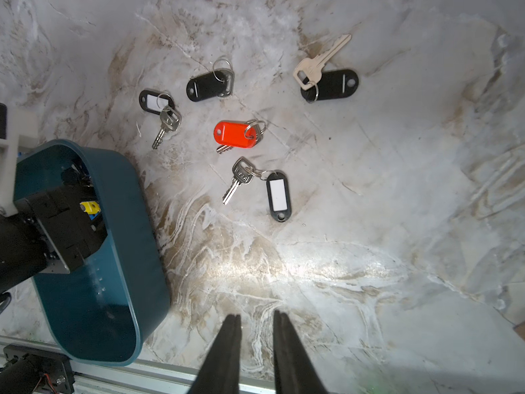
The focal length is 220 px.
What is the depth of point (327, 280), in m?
0.227
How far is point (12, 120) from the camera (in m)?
0.186
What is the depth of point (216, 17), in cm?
22.2
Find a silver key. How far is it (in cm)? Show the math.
Position in the image: (243, 176)
Edge pixels: (224, 204), (248, 161)
Span in the image = sqrt((248 - 224)**2 + (204 - 161)**2) = 49 px
True span ~ 5.3 cm
Distance from the camera = focal length * true span / span in the image = 220 * 5.3 / 49 = 23.8 cm
